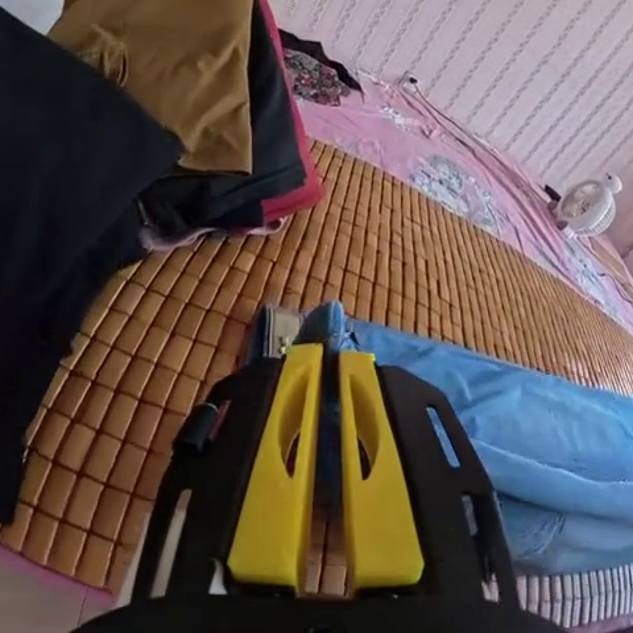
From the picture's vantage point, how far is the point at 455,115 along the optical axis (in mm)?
2004

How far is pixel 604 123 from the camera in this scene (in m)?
1.74

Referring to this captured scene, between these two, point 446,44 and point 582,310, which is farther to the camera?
point 446,44

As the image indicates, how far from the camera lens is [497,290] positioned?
0.83 meters

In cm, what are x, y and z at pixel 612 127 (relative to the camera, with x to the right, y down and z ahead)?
(185.6, -125.8, 173.4)

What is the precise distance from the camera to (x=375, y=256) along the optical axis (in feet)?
2.25

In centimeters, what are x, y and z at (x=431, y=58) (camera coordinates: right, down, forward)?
(63.8, -150.2, 179.9)

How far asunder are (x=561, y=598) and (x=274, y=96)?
81.6cm

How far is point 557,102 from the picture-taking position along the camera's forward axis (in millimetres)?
1760

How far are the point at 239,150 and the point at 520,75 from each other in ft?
7.30

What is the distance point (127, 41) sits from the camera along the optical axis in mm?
324

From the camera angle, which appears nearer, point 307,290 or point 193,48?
point 193,48

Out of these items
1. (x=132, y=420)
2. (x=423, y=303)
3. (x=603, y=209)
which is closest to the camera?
(x=132, y=420)

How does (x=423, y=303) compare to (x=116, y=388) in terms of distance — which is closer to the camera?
(x=116, y=388)

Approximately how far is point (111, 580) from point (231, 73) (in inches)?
21.16

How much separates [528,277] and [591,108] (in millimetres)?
1776

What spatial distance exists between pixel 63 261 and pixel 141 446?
0.680 feet

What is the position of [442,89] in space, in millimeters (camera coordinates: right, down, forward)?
(726, -1369, 1913)

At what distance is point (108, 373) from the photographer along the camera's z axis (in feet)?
1.21

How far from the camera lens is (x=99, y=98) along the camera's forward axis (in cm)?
22.3

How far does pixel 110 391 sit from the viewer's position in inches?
14.05

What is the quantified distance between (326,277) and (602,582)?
0.72 m

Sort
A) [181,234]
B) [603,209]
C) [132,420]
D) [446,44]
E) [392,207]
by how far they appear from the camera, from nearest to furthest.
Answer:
[132,420] < [181,234] < [392,207] < [603,209] < [446,44]
